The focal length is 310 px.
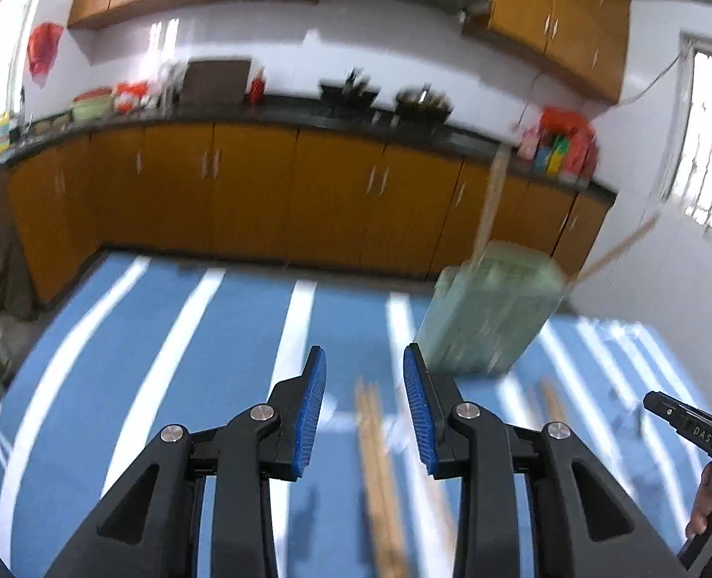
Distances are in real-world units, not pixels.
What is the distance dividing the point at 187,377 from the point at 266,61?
70.94 inches

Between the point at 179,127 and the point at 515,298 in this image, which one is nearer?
the point at 515,298

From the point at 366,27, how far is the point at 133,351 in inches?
74.36

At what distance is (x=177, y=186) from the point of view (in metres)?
1.205

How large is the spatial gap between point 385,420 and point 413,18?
1991 millimetres

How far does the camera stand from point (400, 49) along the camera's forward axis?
1.370 meters

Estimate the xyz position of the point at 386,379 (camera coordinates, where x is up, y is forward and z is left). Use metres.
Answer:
(-0.098, 0.321, -0.032)

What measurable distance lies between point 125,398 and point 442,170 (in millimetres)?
1404

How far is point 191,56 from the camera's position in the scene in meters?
1.247

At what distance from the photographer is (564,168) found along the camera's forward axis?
1.531 metres

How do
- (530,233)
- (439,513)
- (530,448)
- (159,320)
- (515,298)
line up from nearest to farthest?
(530,448) → (439,513) → (515,298) → (159,320) → (530,233)

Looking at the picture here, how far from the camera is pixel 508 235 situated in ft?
4.998

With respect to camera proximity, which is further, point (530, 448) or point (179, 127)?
point (179, 127)

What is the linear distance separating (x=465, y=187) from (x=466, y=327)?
1.265 metres

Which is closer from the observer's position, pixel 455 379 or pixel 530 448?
pixel 530 448

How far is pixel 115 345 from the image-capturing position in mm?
265

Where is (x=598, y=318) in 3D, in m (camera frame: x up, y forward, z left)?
(-0.214, 1.545, -1.585)

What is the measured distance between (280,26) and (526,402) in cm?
198.7

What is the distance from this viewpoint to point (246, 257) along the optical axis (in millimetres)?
1481

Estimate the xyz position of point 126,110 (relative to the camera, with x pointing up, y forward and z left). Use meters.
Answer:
(1.023, 1.181, 1.363)

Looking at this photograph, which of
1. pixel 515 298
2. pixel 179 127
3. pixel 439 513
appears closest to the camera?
pixel 439 513

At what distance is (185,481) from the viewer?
0.181 feet

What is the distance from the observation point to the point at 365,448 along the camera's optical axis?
248 mm
